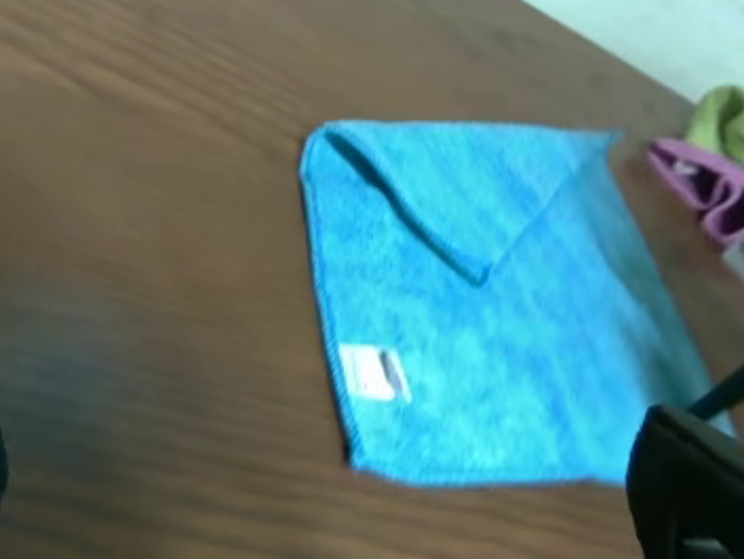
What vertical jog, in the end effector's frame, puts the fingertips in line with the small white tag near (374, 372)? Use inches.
The gripper's vertical error to the small white tag near (374, 372), expressed in its own frame, is 4.9 inches down.
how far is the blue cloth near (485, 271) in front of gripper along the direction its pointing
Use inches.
Approximately 9.8 inches.
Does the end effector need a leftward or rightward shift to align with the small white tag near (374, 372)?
The small white tag near (374, 372)? right.
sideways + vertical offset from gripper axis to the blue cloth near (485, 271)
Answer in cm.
The alignment correction needed for the blue cloth near (485, 271) in the gripper's frame is 9.7 centimetres to the right and 13.0 centimetres down.
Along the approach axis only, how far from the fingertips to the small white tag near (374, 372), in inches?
6.3 inches ahead.
